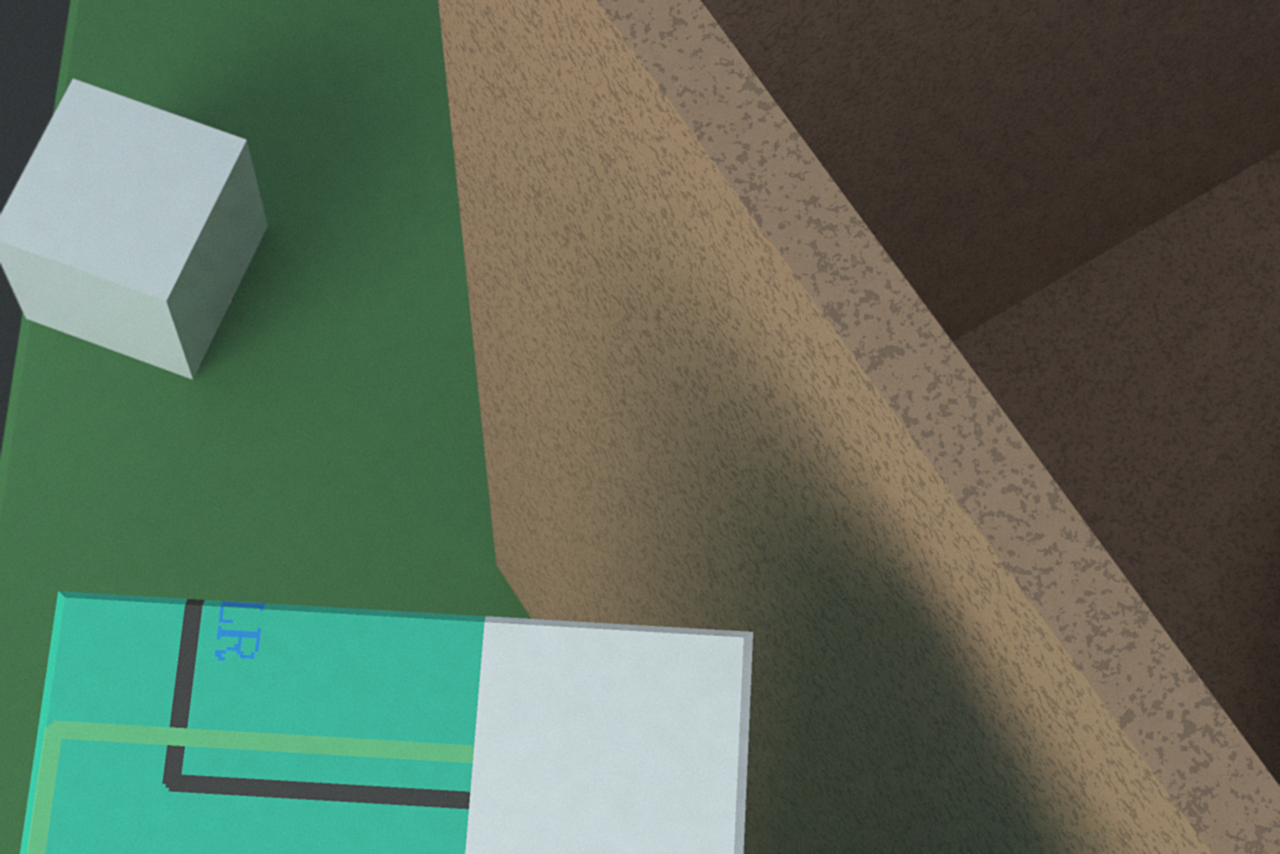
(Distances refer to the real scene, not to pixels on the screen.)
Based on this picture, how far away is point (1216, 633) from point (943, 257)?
0.078 m

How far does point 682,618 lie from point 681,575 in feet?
0.045

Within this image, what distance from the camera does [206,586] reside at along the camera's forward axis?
1.479 feet

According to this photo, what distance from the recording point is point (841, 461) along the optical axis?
0.807 feet

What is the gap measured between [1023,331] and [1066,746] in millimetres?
242

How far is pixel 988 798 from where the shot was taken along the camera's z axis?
0.853 feet

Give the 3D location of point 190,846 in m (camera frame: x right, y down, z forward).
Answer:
(-0.036, 0.034, 0.223)

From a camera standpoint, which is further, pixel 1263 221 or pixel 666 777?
pixel 1263 221

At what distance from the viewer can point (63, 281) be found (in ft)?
1.462

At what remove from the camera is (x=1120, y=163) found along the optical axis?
17.25 inches

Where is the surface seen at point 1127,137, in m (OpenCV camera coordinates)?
(0.076, -0.045, 0.429)

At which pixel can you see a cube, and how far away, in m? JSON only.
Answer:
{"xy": [132, 228], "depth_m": 0.441}

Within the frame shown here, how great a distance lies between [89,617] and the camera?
0.756ft

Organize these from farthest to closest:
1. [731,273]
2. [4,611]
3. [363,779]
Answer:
[4,611], [731,273], [363,779]

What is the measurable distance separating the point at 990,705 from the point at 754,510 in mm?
46

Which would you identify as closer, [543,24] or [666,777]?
[666,777]

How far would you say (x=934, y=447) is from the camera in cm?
22.4

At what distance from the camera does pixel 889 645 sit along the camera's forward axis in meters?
0.263
